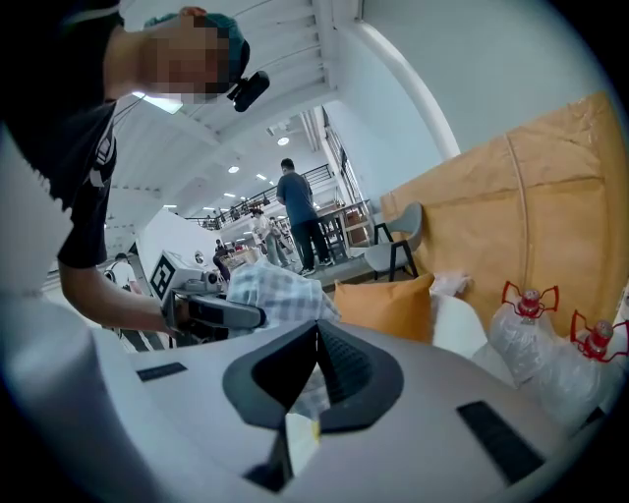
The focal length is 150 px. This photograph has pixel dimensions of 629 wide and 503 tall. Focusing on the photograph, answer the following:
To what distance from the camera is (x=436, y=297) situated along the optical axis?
41.1cm

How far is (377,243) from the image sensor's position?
4.663ft

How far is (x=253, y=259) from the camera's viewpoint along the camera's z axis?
3.224 m

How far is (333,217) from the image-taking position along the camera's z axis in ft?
7.627

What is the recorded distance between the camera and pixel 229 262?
2.910 m

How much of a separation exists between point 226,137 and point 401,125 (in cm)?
236.4

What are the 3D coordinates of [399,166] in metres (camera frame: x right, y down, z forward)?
(0.757, -0.732, 1.135)

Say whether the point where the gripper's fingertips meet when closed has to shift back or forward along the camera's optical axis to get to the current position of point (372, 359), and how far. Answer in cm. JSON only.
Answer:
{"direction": "back", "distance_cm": 4.7}

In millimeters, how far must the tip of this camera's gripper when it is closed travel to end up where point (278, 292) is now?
95

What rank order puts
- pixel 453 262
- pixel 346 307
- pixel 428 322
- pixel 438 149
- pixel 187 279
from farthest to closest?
1. pixel 453 262
2. pixel 438 149
3. pixel 346 307
4. pixel 428 322
5. pixel 187 279

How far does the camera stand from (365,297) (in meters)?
0.462

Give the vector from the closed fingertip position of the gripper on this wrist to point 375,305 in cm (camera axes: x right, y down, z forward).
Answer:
(19.1, 12.2, 31.1)

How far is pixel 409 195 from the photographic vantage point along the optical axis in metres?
1.114

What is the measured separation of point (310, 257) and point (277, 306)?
6.935ft

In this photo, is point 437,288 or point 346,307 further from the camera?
point 437,288

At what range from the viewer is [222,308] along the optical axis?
0.150 meters

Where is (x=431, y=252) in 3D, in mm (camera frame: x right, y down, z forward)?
(919, 42, 996)

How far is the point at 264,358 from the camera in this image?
0.061 m

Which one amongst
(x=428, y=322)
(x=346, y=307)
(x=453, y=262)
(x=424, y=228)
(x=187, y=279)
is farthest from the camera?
(x=424, y=228)

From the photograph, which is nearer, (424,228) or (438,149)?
(438,149)

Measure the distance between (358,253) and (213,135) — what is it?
9.538ft

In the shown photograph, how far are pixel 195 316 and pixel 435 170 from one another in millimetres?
1187

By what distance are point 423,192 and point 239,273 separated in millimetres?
1229

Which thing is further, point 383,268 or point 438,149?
point 383,268

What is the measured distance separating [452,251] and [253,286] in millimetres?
1122

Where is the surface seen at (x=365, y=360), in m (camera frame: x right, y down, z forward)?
(0.025, 0.056, 0.062)

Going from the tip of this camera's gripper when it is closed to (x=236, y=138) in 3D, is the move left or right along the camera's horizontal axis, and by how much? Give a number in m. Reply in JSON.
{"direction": "left", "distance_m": 1.189}
